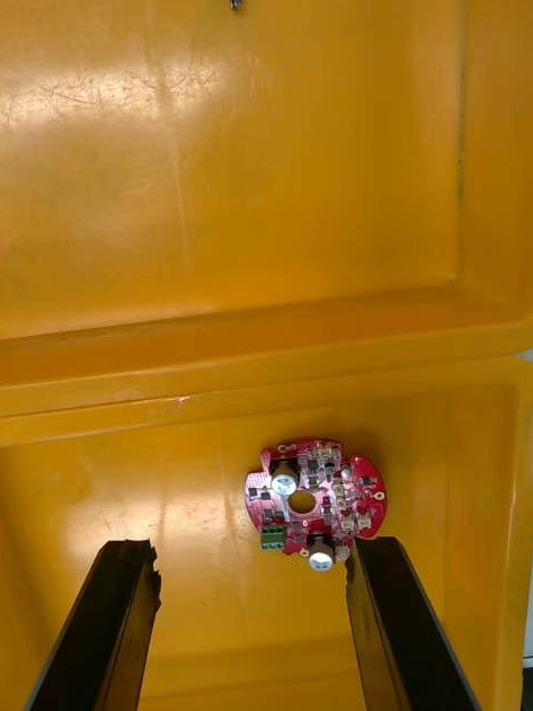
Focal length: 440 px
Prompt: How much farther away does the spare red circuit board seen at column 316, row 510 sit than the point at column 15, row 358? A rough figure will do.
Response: The spare red circuit board seen at column 316, row 510 is 6 cm farther back.

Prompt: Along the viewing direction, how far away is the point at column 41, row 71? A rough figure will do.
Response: Approximately 21 cm.

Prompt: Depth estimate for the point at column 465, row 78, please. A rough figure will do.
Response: The point at column 465, row 78 sits about 22 cm away.

